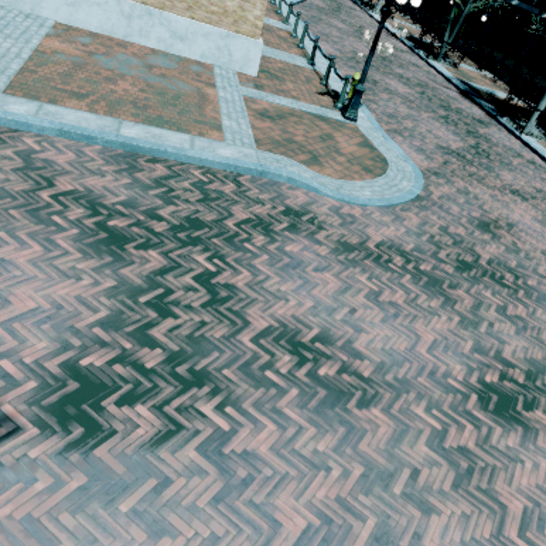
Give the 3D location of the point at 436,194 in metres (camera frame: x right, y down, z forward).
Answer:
(3.92, -1.83, 10.75)

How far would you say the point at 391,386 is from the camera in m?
5.33

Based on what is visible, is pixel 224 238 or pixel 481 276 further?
pixel 481 276

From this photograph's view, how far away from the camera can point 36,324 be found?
15.9ft

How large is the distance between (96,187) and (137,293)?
2.39 meters

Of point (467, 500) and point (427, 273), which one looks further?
point (427, 273)

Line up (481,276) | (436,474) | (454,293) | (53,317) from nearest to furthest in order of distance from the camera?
(436,474) < (53,317) < (454,293) < (481,276)

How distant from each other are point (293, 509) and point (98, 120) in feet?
24.3

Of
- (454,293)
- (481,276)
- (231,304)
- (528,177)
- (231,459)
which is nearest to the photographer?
(231,459)

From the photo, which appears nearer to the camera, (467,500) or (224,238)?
(467,500)

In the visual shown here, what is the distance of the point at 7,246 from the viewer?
568 cm

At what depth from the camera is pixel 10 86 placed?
8784 mm

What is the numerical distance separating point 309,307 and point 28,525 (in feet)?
12.8

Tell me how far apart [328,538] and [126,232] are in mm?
4666

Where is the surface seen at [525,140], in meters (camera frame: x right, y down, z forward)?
(9.74, -5.01, 17.24)

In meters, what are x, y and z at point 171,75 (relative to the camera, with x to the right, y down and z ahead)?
(-2.32, -4.57, 11.61)

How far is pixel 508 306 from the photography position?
7.57 m

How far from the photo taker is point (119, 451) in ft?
12.9

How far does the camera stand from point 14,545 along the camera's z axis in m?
3.21

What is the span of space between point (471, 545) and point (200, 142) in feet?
25.9

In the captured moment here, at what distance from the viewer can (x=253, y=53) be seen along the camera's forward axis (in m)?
13.2

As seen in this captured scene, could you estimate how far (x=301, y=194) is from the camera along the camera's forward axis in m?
8.81

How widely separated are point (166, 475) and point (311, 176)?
22.5 feet
